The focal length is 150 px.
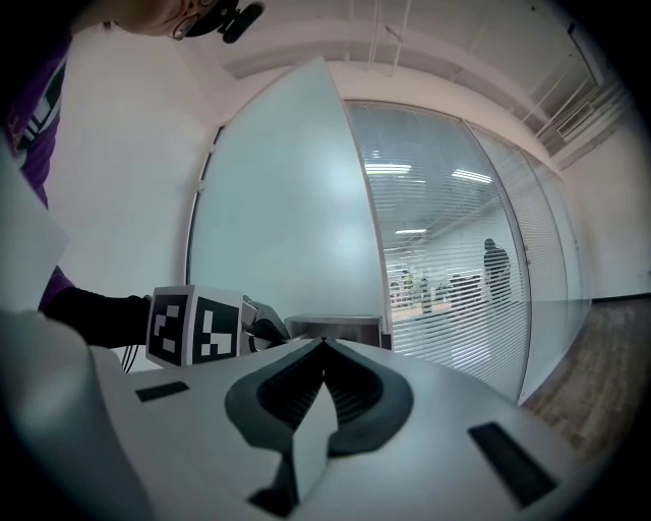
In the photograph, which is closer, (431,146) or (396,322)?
(396,322)

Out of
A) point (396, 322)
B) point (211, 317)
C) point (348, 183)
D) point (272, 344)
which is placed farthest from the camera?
point (348, 183)

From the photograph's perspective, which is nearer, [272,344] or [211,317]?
[211,317]

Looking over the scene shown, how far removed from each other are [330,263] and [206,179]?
36.34 inches

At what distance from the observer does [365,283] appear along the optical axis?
0.601 meters

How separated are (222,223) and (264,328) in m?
0.704

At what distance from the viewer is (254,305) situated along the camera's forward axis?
0.649 ft

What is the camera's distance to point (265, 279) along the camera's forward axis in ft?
2.043

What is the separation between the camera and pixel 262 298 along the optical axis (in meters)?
0.610

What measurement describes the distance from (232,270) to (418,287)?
81.5cm

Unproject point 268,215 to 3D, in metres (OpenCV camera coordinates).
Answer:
(-0.266, -0.224, 0.671)

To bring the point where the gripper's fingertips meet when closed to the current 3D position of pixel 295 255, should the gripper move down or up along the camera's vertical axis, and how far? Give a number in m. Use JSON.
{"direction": "up", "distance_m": 0.084}

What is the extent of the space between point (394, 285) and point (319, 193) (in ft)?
1.698

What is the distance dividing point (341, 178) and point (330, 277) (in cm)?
47.4

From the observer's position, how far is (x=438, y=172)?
2.206 feet

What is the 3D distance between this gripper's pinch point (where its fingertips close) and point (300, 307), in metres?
0.515

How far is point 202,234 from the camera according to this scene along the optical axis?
2.224ft

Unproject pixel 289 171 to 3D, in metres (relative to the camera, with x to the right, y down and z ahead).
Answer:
(-0.184, -0.471, 0.708)

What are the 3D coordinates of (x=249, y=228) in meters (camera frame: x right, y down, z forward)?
(-0.353, -0.163, 0.665)

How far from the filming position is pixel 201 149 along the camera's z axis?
0.728 meters

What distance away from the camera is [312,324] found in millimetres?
242

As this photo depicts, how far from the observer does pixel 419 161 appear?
68.6 cm

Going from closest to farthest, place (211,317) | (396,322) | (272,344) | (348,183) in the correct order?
1. (211,317)
2. (272,344)
3. (396,322)
4. (348,183)

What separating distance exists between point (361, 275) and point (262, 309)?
46.3 centimetres

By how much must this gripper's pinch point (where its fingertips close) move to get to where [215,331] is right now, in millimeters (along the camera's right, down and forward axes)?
(-86, 5, 1)

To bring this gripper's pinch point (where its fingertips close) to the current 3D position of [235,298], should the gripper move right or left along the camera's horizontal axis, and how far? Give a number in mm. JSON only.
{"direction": "left", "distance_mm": 84}

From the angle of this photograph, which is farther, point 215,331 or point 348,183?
point 348,183
